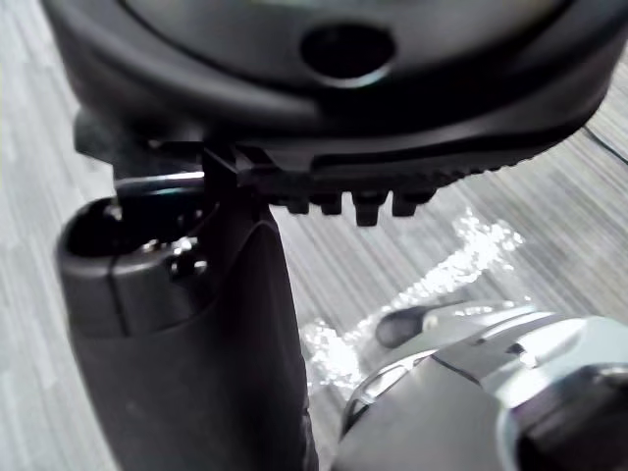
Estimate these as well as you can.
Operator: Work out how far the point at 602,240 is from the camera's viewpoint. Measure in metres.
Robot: The point at 602,240 is at a depth of 0.523 m.
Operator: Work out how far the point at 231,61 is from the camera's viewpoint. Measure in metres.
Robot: The point at 231,61 is at a depth of 0.043 m.
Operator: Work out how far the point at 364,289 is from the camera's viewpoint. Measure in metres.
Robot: The point at 364,289 is at a depth of 0.572 m.
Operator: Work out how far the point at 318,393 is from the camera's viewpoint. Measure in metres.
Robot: The point at 318,393 is at a depth of 0.582 m.
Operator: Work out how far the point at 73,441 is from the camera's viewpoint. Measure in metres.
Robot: The point at 73,441 is at a depth of 0.651 m.
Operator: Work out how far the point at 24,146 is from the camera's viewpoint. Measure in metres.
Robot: The point at 24,146 is at a depth of 0.800 m.
